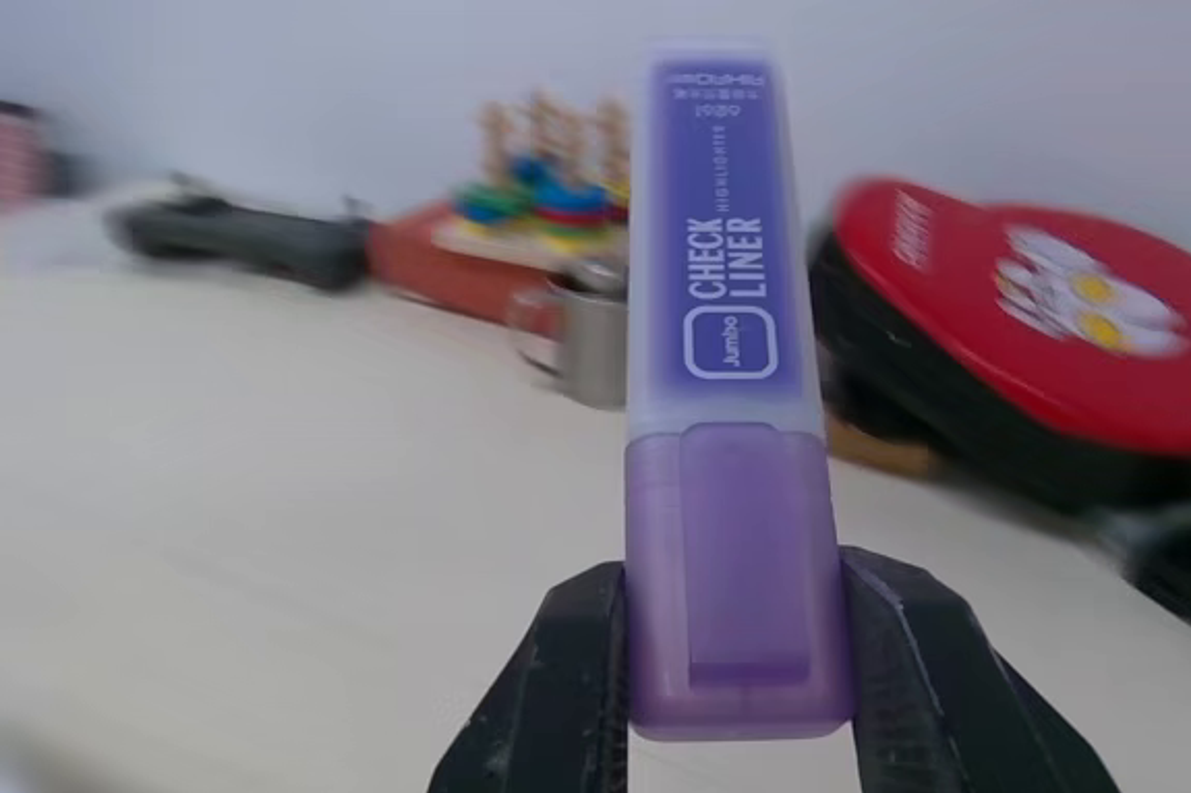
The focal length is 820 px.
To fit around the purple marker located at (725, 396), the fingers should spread 0.025 m.
